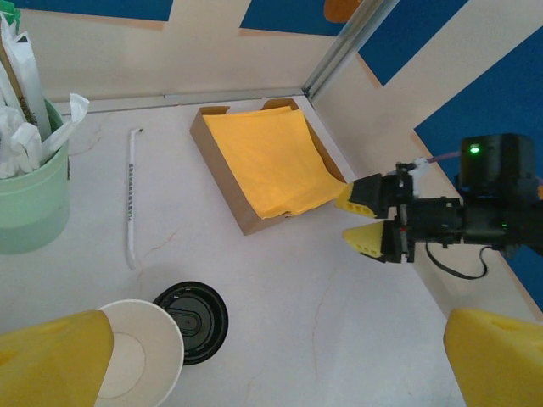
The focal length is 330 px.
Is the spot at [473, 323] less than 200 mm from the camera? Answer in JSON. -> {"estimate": true}
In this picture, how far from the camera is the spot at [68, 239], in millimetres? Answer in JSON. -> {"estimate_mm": 397}
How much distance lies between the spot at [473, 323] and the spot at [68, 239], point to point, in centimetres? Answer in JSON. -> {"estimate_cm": 43.2}
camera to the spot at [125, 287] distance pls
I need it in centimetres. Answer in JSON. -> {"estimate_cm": 40.2}
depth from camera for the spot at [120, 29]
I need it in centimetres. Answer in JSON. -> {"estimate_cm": 44.5}
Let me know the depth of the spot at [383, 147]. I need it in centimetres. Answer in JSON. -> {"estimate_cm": 72.6}
